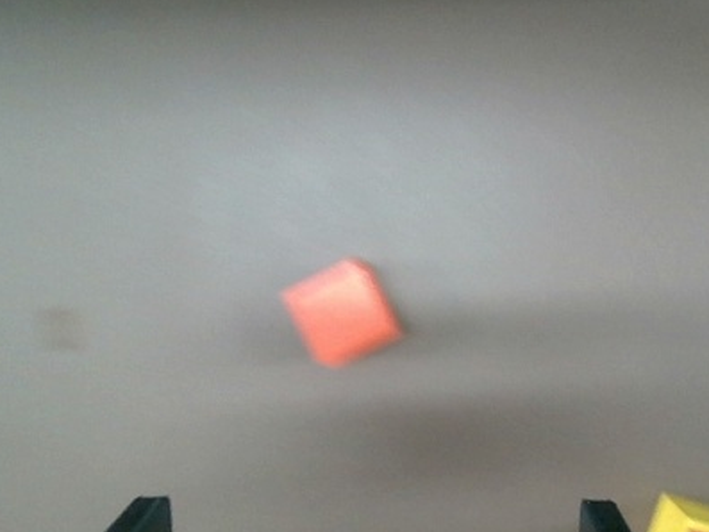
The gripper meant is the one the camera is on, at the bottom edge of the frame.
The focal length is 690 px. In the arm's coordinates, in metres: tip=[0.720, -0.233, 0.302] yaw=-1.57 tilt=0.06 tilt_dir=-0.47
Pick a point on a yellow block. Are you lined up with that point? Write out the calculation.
Yellow block: pixel (679, 518)
Where the gripper would land: (395, 339)
Gap right in the picture ≈ 0.184 m
Gap up in the picture ≈ -0.128 m
Picture right, in the arm's axes = (cos(yaw), sin(yaw)) = (cos(-1.57), sin(-1.57)) = (0.001, -1.000)
Picture up, in the arm's axes = (-sin(yaw), cos(yaw)) = (1.000, 0.001)
Move = gap right × picture right + gap up × picture up = 0.184 × (0.001, -1.000) + (-0.128) × (1.000, 0.001) = (-0.128, -0.184) m
Target = tip + move = (0.720, -0.233) + (-0.128, -0.184) = (0.592, -0.417) m
Distance to move = √((-0.128)² + (-0.184)²) = 0.224 m
Lined up (within 0.02 m)? 0.224 ≥ 0.02, so no
